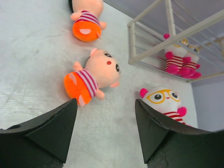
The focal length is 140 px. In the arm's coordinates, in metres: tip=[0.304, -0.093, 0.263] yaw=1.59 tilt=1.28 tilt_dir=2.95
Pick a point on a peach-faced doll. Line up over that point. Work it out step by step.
Peach-faced doll: pixel (92, 78)
Spot straight below the gripper: (52, 117)
Error right in the image ≈ 0.068 m
Error up in the image ≈ 0.096 m
Image right, in the arm's axes = (cos(yaw), sin(yaw)) = (cos(1.59), sin(1.59)) = (-0.019, 1.000)
Image up, in the arm's axes = (-sin(yaw), cos(yaw)) = (-1.000, -0.019)
Move = error right × image right + error up × image up = 0.068 × (-0.019, 1.000) + 0.096 × (-1.000, -0.019) = (-0.097, 0.066) m
Target = tip + move = (0.304, -0.093) + (-0.097, 0.066) = (0.207, -0.027) m
Distance to move = √((-0.097)² + 0.066²) = 0.117 m
Lined up before moving (within 0.02 m)? 0.117 ≥ 0.02, so no
